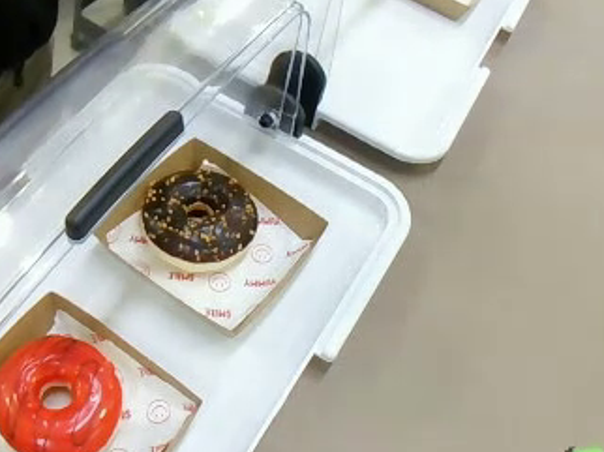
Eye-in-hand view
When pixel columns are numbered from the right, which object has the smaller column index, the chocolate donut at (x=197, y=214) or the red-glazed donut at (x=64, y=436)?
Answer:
The chocolate donut.
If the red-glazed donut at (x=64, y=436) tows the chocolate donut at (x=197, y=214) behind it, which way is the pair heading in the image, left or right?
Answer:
Left.
